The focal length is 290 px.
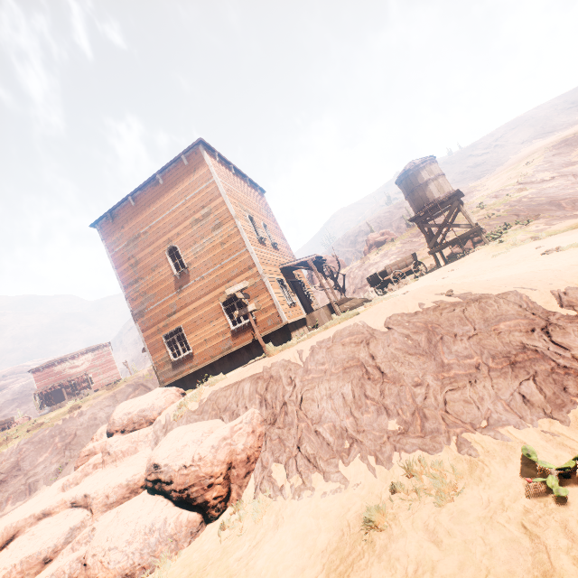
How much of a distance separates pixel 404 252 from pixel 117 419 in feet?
94.9

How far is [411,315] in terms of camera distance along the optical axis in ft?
21.5

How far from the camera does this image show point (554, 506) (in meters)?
3.03

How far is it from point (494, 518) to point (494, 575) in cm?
66

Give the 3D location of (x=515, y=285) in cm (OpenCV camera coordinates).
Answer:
(463, -6, 591)

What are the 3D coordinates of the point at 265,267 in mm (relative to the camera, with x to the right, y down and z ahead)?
(-1187, -1053, 14336)

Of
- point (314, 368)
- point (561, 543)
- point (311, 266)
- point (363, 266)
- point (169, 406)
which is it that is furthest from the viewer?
point (363, 266)

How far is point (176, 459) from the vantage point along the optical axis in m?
6.82

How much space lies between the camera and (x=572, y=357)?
14.3 feet

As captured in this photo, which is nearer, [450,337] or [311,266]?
[450,337]

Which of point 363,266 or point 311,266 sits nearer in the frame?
point 311,266

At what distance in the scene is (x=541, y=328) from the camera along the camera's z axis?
192 inches

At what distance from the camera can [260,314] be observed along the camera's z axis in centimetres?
1378

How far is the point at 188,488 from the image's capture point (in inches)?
237

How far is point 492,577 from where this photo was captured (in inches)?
105

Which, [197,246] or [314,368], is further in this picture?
[197,246]

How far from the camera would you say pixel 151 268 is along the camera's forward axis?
15773mm

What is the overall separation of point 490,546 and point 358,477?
233 cm

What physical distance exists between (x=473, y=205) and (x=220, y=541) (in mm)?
40581

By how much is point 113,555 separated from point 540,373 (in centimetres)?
826

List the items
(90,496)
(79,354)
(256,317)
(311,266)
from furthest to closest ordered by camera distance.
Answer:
(79,354)
(311,266)
(256,317)
(90,496)

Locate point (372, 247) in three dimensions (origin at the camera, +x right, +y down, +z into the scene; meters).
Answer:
(11.96, -5.88, 41.38)

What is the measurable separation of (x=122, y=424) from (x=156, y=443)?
5.77 feet
